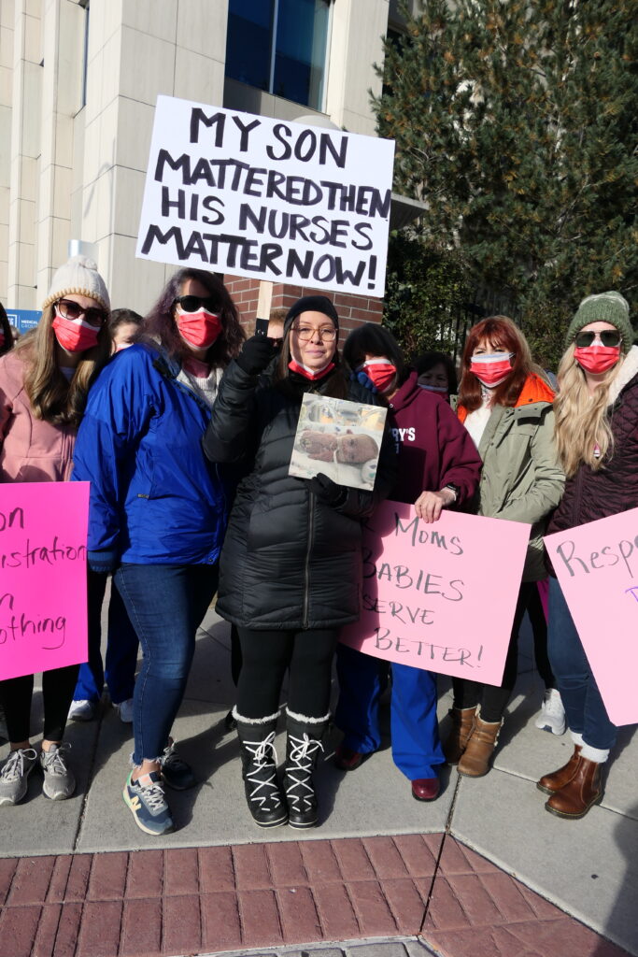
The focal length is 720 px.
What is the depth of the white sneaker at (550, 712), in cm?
388.3
